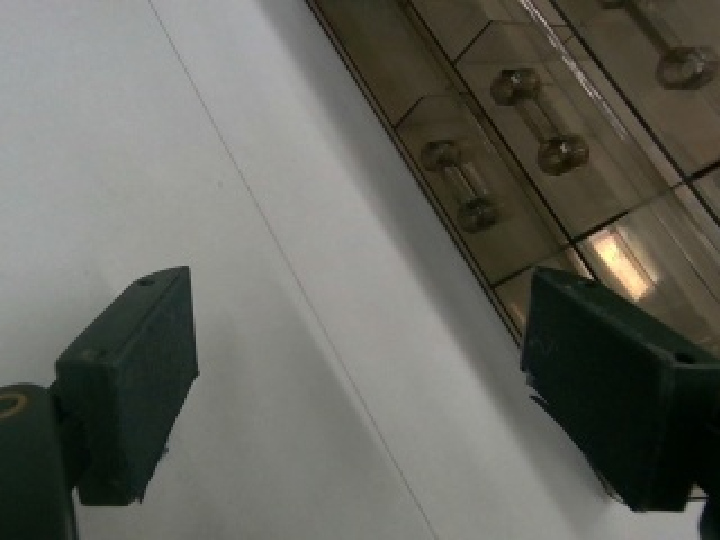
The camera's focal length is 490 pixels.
distance between pixel (156, 327) and pixel (289, 511) (centimeters)	6.6
camera proximity pixel (255, 502) vs pixel (156, 327)	pixel (156, 327)
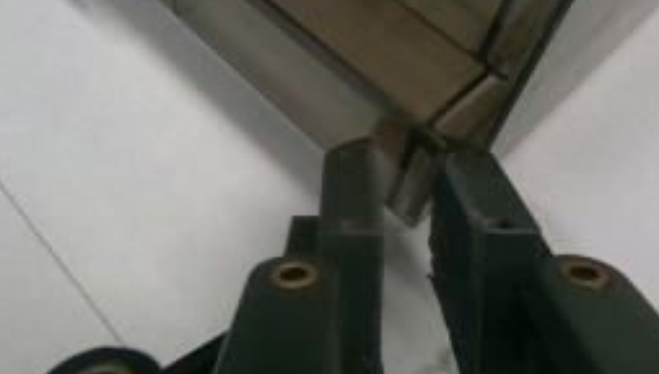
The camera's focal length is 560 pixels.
distance between pixel (149, 24) and pixel (252, 14) (centimeters)	5.6
camera proximity pixel (50, 253) vs pixel (149, 24)	pixel (50, 253)
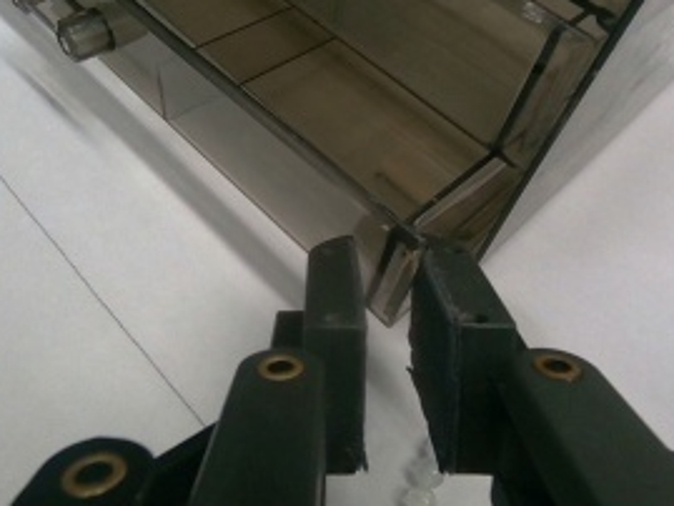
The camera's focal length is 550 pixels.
distance between pixel (216, 392) and pixel (342, 329) (centimeters)	5.3
camera proximity pixel (161, 194) vs pixel (342, 329)	pixel (342, 329)
